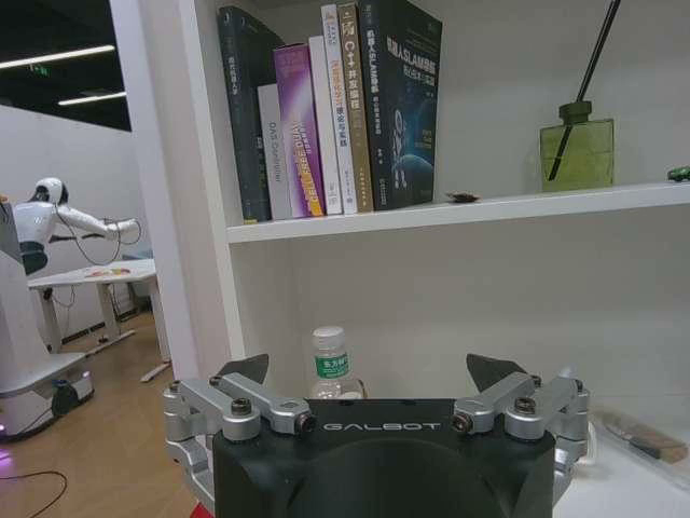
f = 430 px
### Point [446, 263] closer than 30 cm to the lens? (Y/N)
N.

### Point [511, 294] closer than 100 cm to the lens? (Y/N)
Y.

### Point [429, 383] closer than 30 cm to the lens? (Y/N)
N.

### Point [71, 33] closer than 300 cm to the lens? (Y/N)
N.

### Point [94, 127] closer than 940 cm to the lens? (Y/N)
Y.

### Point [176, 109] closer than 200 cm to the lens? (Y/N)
Y.

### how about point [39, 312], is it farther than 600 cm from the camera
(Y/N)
N.

